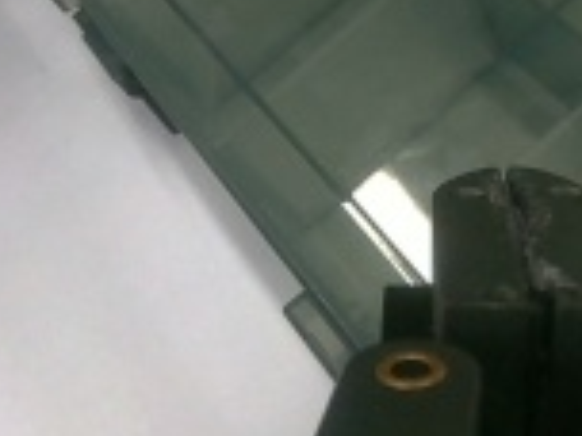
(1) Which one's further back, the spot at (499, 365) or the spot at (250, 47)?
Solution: The spot at (250, 47) is further away.
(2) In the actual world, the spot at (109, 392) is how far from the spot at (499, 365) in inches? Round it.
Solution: Estimated: 6 inches.
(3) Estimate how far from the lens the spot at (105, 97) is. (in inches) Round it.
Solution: Estimated at 10 inches.
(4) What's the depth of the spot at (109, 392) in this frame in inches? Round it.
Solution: I'd say 8 inches.
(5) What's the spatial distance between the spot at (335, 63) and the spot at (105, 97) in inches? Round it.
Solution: approx 4 inches
